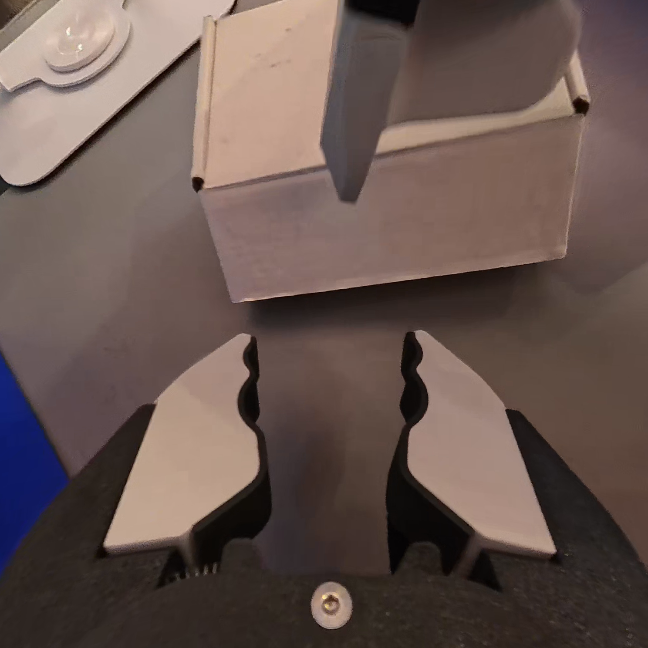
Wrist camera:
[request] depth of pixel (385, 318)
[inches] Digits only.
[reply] 6.9
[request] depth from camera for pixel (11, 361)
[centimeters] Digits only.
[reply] 22.3
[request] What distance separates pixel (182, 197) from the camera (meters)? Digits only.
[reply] 0.238
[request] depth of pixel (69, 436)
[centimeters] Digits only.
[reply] 19.4
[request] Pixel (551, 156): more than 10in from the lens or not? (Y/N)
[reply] N.
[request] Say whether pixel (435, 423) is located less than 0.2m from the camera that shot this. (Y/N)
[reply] Y.
